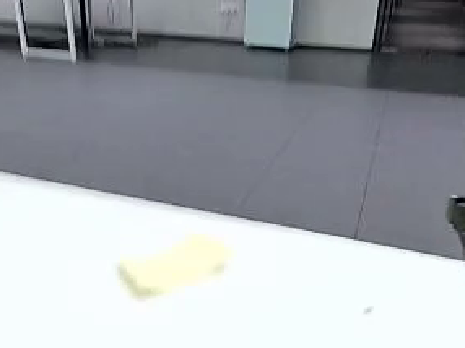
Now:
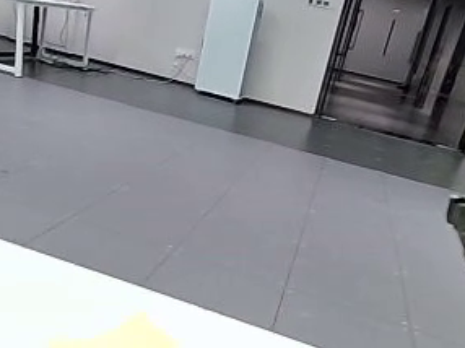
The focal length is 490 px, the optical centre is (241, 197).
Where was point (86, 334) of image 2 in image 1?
[150, 252]
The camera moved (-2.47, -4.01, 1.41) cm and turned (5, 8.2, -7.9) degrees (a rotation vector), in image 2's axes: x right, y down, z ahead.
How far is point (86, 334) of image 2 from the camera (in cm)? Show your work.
Match in image 1: (150, 252)
Lens distortion: small
Without the rotation = (150, 252) rotated by (-5, -8.2, 7.9) degrees = (63, 280)
Parallax in y = 280 − 334 = -54 px
Pixels from centre = 280 − 197 = 83 px
Depth = (focal length × move down − pixels from centre × move ahead) ÷ parallax = (490 × (-4.01) − 83 × 1.41) ÷ (-54) = (-1964.9 − 117.03) ÷ (-54) = -2081.93 ÷ (-54) = 38.6 cm
